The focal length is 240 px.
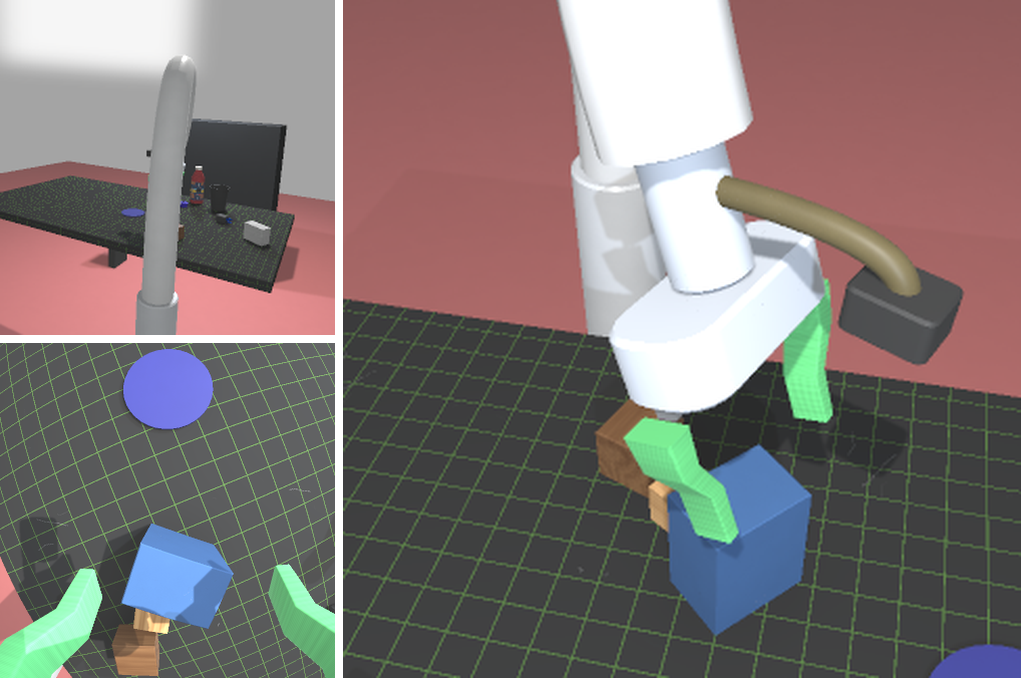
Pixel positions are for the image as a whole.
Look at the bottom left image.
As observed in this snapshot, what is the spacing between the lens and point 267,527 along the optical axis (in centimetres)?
23.8

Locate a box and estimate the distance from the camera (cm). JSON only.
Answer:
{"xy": [178, 578], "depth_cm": 15.8}

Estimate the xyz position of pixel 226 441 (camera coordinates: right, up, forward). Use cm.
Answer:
(5.8, 6.8, 23.0)

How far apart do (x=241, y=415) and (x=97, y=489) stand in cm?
16.4

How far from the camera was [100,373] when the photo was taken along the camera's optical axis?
0.225 metres

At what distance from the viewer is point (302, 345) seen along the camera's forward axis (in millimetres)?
214

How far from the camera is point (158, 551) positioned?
0.513 feet

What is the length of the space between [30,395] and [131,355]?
0.124 meters

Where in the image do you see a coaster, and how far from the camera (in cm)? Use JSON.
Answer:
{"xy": [167, 389], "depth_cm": 22.2}

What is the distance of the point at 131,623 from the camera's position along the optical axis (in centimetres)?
25.3

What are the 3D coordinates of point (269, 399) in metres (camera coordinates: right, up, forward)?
(0.107, 0.118, 0.224)

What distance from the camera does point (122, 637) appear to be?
0.741ft

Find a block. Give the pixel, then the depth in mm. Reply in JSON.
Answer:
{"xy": [135, 651], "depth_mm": 211}

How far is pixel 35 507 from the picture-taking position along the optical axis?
241 mm

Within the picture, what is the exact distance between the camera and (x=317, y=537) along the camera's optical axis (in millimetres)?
238
